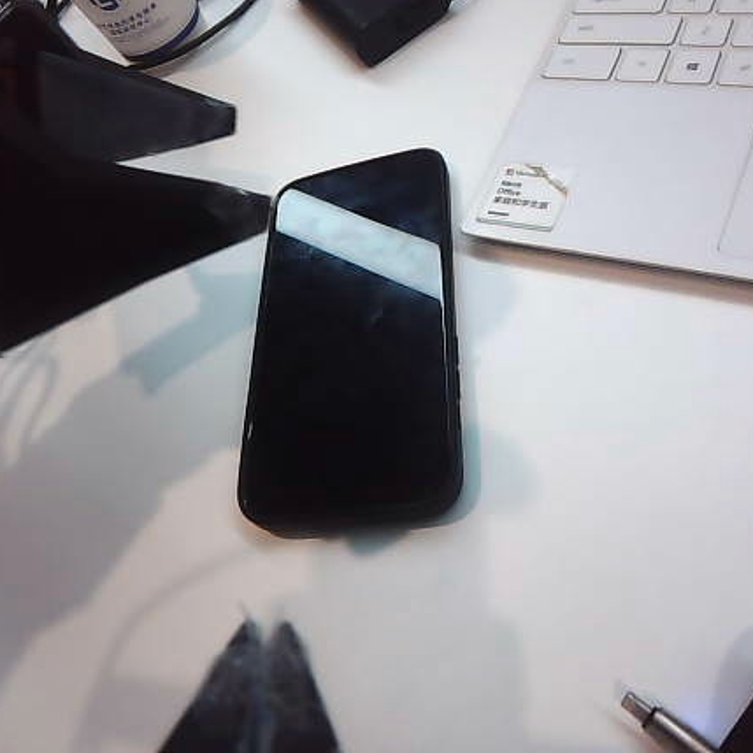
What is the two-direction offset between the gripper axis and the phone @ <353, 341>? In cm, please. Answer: It's 1.1 cm to the right and 7.9 cm down in the gripper's frame.
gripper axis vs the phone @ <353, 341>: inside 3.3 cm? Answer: Nope.
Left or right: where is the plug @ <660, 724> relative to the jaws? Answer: Right, no doubt.
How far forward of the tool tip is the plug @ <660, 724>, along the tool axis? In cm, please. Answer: About 6.2 cm.
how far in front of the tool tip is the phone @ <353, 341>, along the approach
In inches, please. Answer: The phone @ <353, 341> is 7.6 in ahead.
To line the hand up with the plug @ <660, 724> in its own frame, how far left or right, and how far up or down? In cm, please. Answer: The in-plane displacement from the gripper axis to the plug @ <660, 724> amounts to 9.0 cm to the right and 11.1 cm down.
